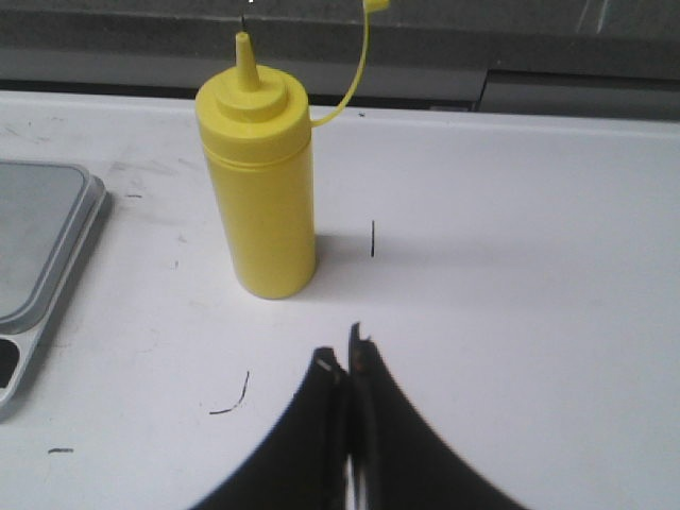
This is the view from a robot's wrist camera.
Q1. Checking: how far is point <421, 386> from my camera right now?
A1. ~35.3 centimeters

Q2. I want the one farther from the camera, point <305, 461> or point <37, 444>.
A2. point <37, 444>

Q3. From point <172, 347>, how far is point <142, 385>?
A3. ~3.0 centimeters

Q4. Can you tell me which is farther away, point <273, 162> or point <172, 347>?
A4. point <172, 347>

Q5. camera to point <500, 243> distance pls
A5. ~42.6 centimeters

